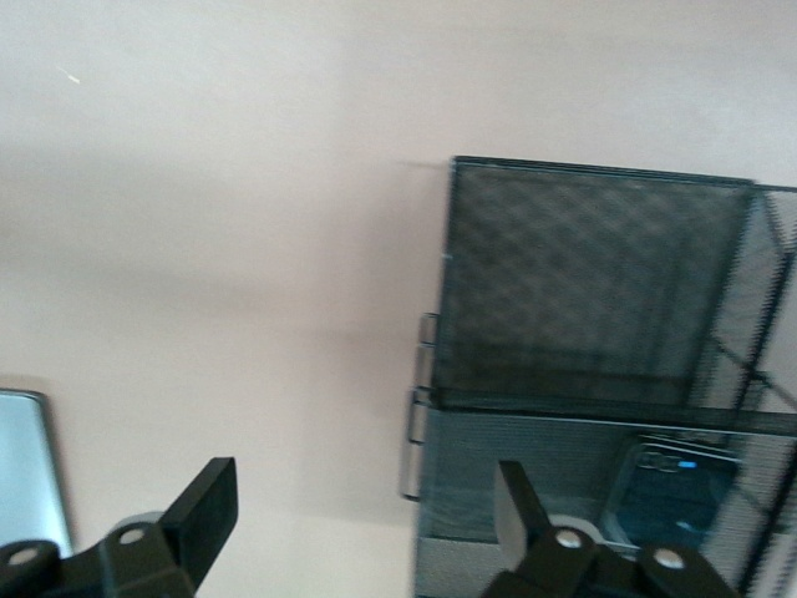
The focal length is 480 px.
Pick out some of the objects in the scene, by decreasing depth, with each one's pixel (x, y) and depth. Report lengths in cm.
- light blue smartphone: [31, 501], 51.0 cm
- black mesh organizer: [605, 333], 42.6 cm

